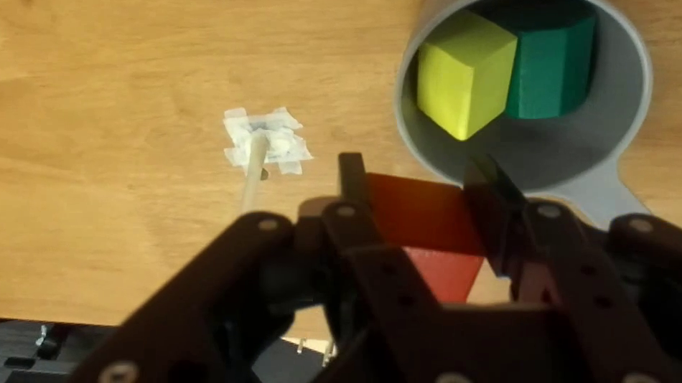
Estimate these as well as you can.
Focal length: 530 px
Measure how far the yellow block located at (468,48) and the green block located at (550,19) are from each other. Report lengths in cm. 3.5 centimetres
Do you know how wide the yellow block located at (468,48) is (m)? 0.035 metres
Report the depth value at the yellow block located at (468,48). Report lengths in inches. 7.4 inches
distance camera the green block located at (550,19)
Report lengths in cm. 19.5 centimetres
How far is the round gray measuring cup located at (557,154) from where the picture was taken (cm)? 21.2 centimetres
